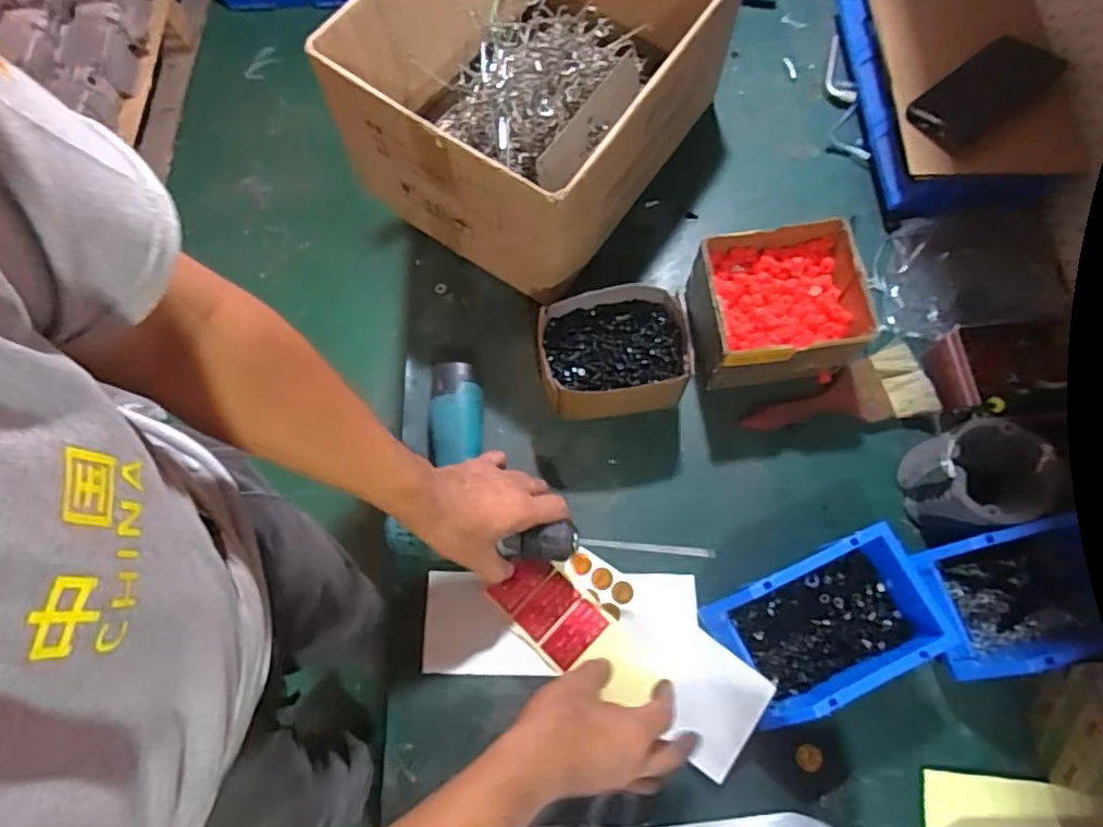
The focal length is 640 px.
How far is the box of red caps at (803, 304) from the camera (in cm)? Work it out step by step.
Endpoints: (689, 324), (870, 298)
Actual span ≈ 19.1 cm
Span in pixels = √((870 − 689)² + (324 − 298)²) = 183 px
Depth = focal length × actual span / span in pixels = 640 × 19.1 / 183 = 66.8 cm
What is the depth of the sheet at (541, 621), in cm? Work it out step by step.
Endpoints: (514, 565), (592, 643)
Actual span ≈ 10.8 cm
Span in pixels = √((592 − 514)² + (643 − 565)²) = 110 px
Depth = focal length × actual span / span in pixels = 640 × 10.8 / 110 = 62.8 cm
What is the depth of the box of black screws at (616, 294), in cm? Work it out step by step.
Endpoints: (537, 351), (693, 351)
Actual span ≈ 16.3 cm
Span in pixels = 693 − 537 = 156 px
Depth = focal length × actual span / span in pixels = 640 × 16.3 / 156 = 66.9 cm
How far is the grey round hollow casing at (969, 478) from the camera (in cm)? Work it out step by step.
Endpoints: (897, 471), (1059, 471)
Actual span ≈ 15.7 cm
Span in pixels = 1059 − 897 = 162 px
Depth = focal length × actual span / span in pixels = 640 × 15.7 / 162 = 62.0 cm
